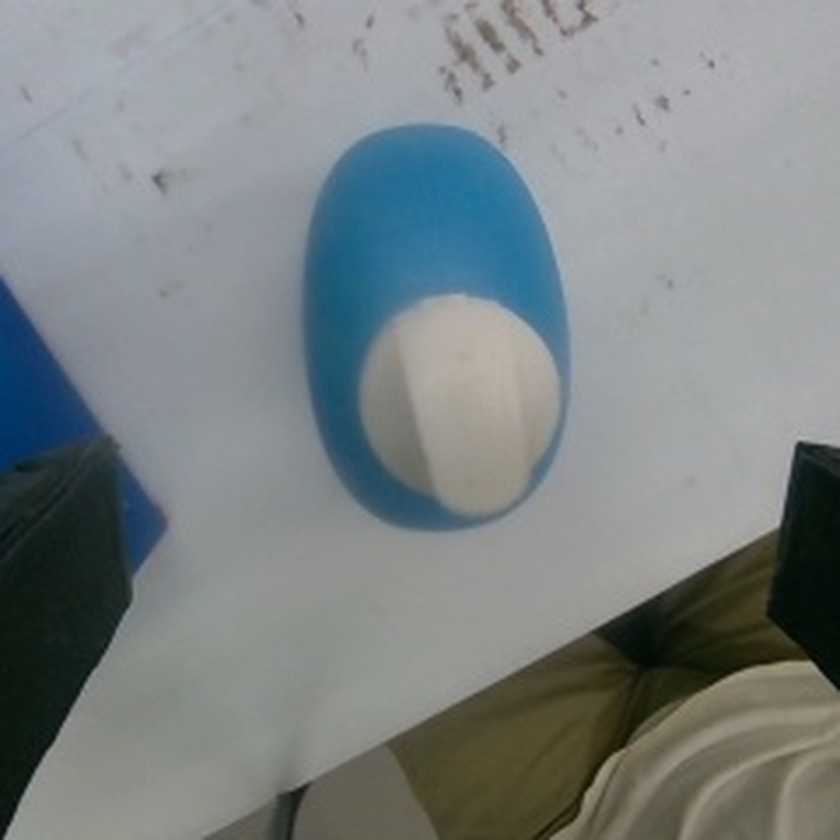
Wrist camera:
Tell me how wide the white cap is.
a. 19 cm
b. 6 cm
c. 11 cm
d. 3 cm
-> d. 3 cm
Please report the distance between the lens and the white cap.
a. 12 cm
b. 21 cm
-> a. 12 cm
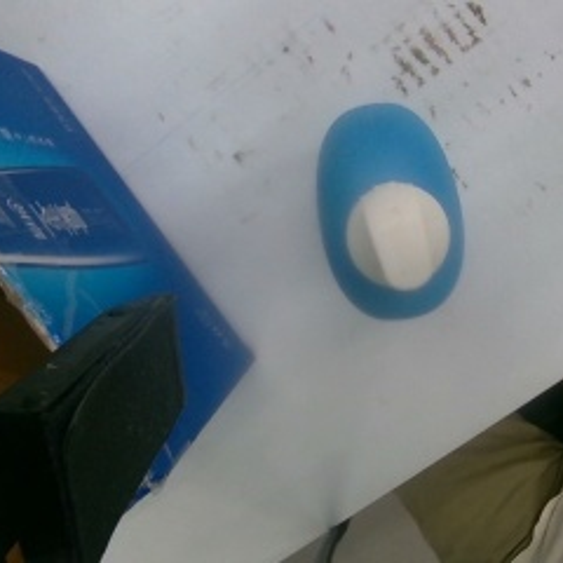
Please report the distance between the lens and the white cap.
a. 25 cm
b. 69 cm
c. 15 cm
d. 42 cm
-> c. 15 cm
